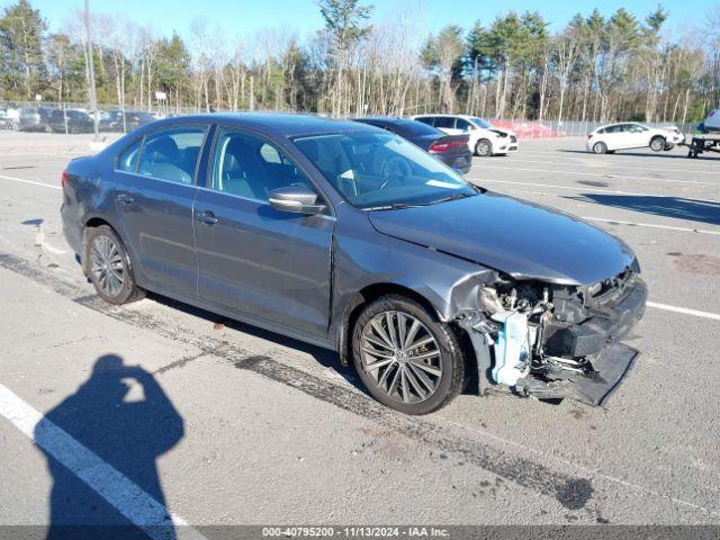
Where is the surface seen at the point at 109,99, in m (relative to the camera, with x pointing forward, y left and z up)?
(70.94, 29.53, 20.11)

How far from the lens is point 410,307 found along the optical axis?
3324mm

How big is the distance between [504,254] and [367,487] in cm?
140

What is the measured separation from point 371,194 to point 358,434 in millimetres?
1531

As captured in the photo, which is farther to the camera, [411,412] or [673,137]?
[673,137]

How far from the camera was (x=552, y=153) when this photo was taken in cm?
2786

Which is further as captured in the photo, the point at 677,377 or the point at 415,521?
the point at 677,377

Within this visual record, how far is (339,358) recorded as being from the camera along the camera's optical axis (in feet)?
14.1

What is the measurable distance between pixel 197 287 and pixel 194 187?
0.73 m

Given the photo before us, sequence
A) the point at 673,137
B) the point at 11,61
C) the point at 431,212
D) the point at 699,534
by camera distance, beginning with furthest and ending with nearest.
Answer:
the point at 11,61 → the point at 673,137 → the point at 431,212 → the point at 699,534

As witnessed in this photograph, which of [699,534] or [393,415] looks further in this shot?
[393,415]

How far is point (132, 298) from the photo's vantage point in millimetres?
5230

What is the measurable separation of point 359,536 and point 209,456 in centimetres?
97

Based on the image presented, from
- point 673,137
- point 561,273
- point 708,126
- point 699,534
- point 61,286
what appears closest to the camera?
point 699,534

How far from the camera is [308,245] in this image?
3.70 metres

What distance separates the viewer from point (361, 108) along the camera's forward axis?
73688 mm

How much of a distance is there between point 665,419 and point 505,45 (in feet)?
260

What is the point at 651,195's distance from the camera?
12859 mm

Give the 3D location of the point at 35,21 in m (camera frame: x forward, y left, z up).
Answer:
(69.44, 37.48, 28.65)

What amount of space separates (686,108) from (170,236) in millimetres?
86201

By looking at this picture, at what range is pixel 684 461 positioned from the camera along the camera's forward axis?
3.06m

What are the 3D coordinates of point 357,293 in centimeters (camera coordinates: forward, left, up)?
(354, 2, -14)

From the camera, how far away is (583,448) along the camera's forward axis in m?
3.19
